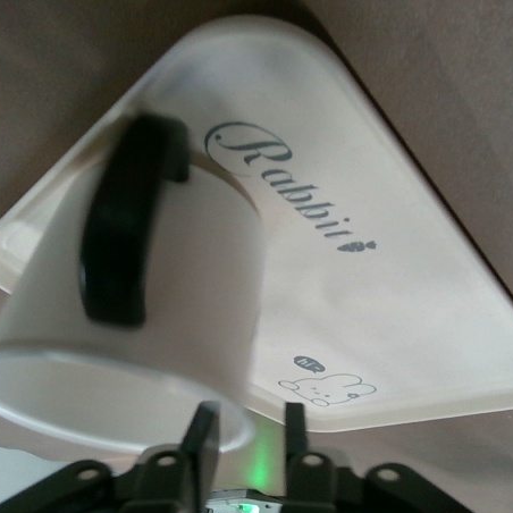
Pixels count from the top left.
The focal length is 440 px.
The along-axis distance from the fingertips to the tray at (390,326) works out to 3.5in.
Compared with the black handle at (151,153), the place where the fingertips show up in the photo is lower.
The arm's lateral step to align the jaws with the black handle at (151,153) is 1.1in to the left.
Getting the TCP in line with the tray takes 3.0in to the right and 1.0in up.
